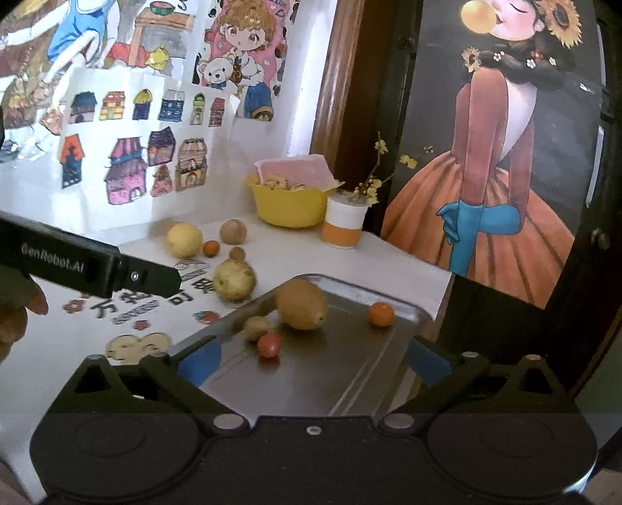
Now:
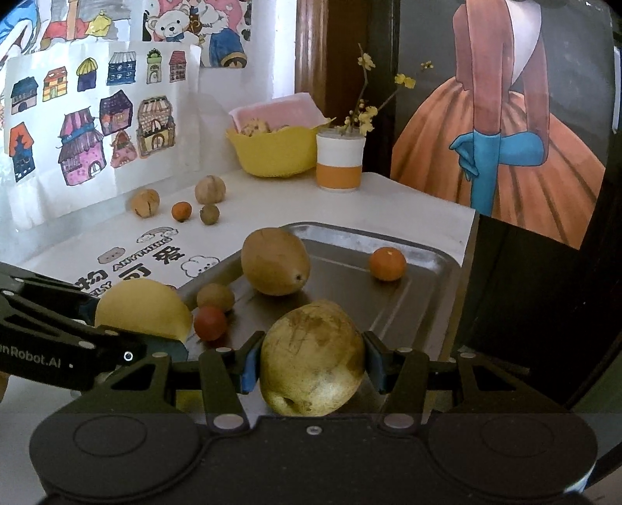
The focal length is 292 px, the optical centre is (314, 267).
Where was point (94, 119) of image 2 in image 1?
[142, 148]
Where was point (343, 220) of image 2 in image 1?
[344, 274]
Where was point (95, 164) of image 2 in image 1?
[137, 190]
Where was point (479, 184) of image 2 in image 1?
[458, 248]
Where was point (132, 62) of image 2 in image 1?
[181, 102]
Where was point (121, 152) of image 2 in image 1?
[160, 183]
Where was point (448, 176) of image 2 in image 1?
[432, 239]
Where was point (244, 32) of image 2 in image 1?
[275, 88]
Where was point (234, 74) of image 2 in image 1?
[261, 126]
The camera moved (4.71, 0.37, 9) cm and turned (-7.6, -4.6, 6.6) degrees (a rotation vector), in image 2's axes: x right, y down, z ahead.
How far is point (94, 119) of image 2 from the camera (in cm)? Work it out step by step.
Same point in image 1: (142, 148)
Lens distortion: too large to triangulate
Depth by eye ≈ 29.0 cm
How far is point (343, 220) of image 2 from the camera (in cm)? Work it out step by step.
Same point in image 1: (344, 274)
Lens distortion: small
Without the rotation = (344, 274) rotated by (7.6, 4.6, -6.6) degrees = (367, 230)
Parallax in x = 367 − 343 = 24 px
Pixels from centre = 367 − 314 = 53 px
Depth = (focal length × move right − pixels from centre × move ahead) ÷ parallax = (292 × 4.71 − 53 × 9) ÷ 24 = (1375.32 − 477) ÷ 24 = 898.32 ÷ 24 = 37.4 cm
